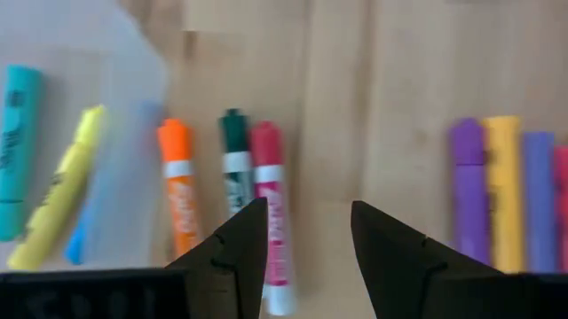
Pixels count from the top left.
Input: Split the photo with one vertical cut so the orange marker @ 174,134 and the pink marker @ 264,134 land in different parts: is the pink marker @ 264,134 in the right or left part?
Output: Right.
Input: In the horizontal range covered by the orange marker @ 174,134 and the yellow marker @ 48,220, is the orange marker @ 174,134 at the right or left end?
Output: Right.
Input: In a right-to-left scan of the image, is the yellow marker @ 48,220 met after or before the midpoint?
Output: After.
